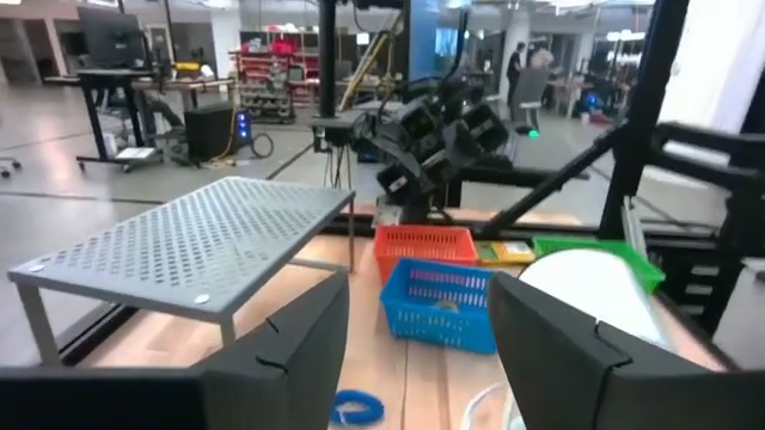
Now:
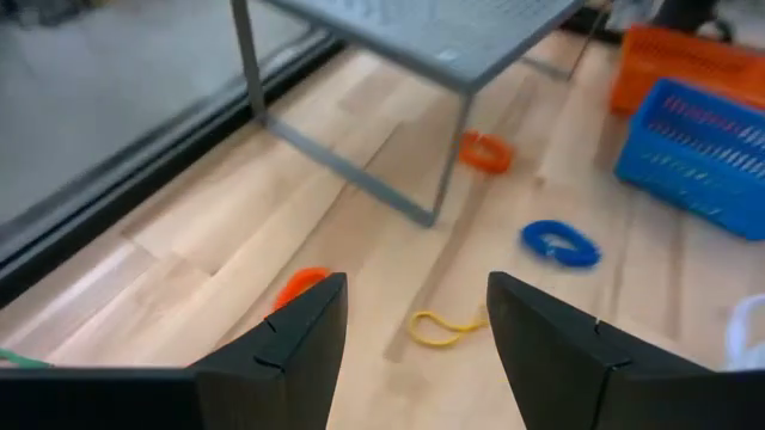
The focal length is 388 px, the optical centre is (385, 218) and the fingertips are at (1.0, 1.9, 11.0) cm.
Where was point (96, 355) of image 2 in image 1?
out of view
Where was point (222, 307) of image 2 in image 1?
out of view
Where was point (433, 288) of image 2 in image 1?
out of view
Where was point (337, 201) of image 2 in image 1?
out of view
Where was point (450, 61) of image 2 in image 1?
[204, 301]
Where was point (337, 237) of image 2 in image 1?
out of view
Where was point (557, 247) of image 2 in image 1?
[350, 412]
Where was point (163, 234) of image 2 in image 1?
out of view
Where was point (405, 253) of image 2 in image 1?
out of view
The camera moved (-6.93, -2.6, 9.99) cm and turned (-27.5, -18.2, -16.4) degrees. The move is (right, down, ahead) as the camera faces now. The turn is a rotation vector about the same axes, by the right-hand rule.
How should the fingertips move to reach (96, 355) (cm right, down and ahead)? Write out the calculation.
Same point in image 1: out of view, so can't triangulate
Estimated depth ≈ 23.7 cm
Right of the camera ≈ -17.9 cm
Down from the camera ≈ 8.5 cm
Offset = (right, down, depth) − fingertips = (-17.9, 8.5, 23.7) − (1.0, 1.9, 11.0) = (-18.9, 6.6, 12.7) cm
Between the fingers? no
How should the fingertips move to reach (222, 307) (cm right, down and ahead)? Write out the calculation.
Same point in image 1: out of view, so can't triangulate
Estimated depth ≈ 26.1 cm
Right of the camera = (x − centre x) × depth ÷ focal length = (222 − 385) × 26.1 ÷ 388 = -11.0 cm
Down from the camera = (y − centre y) × depth ÷ focal length = (307 − 218) × 26.1 ÷ 388 = 6.0 cm
Offset = (right, down, depth) − fingertips = (-11.0, 6.0, 26.1) − (1.0, 1.9, 11.0) = (-12.0, 4.1, 15.1) cm
Between the fingers? no
